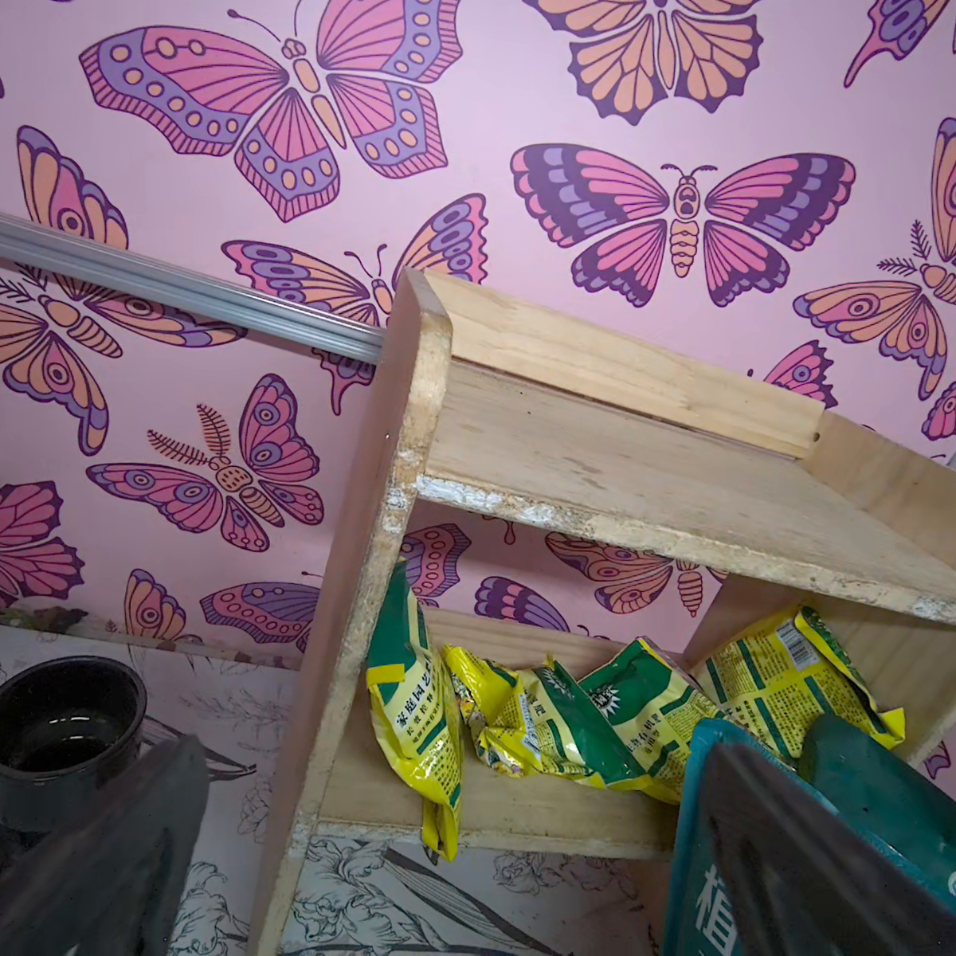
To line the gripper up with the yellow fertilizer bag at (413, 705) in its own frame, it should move 0.9 inches left and 5.9 inches down.
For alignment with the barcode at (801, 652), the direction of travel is right.
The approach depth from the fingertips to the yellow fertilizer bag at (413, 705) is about 5.6 inches.
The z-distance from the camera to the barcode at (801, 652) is 16.4 inches.
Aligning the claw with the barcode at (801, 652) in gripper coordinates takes 10.6 inches right and 8.6 inches down.
